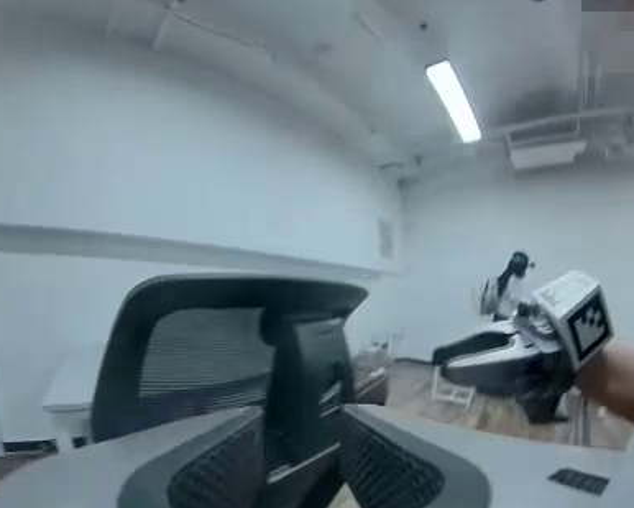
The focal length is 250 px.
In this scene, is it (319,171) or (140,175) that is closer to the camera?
(140,175)

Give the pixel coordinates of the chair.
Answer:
(204, 354)

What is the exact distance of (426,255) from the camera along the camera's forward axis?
3.861 m

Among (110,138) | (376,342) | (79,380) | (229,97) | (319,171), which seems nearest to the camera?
(79,380)

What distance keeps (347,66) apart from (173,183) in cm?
201.1

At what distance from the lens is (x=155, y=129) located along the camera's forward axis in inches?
60.46

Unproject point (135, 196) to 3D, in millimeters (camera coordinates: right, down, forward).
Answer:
(-1206, -421, 1425)

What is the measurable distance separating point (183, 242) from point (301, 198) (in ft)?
4.178

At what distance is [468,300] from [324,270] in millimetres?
2224

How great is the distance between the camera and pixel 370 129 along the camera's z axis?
2.771m

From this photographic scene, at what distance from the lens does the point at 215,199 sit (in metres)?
1.861

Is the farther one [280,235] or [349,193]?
[349,193]

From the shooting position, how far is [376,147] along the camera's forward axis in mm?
3284

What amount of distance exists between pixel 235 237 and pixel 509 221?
3.526 meters

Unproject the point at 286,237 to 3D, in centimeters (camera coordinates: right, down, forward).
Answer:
(-28.6, -15.8, 234.5)

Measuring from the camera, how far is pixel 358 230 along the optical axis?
3.214m

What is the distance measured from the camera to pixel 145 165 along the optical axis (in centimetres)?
148.0

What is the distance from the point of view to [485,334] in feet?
0.875
